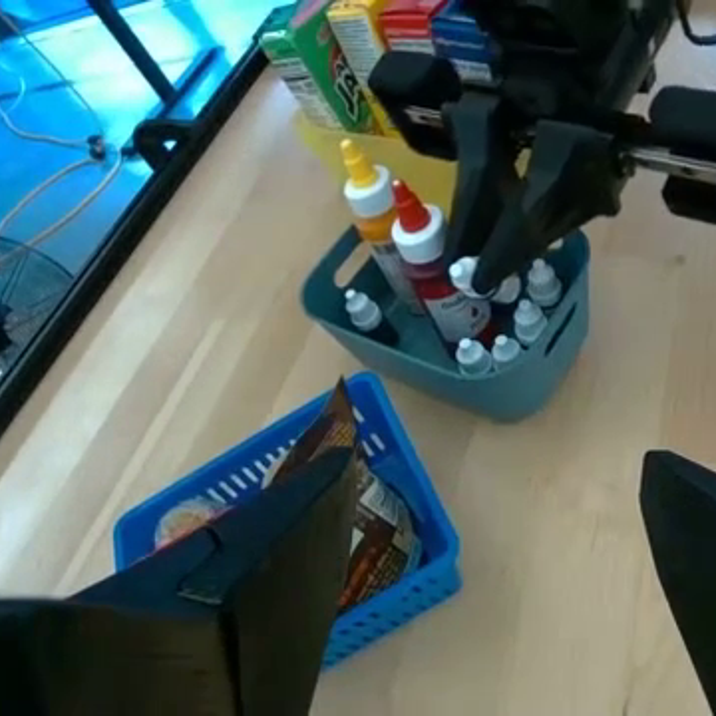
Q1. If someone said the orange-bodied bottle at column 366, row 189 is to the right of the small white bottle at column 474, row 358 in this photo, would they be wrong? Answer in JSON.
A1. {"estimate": "yes"}

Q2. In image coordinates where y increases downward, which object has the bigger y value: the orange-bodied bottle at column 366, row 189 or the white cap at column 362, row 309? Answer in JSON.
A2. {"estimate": "the white cap"}

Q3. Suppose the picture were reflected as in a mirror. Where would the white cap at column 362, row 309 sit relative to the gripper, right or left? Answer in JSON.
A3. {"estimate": "right"}

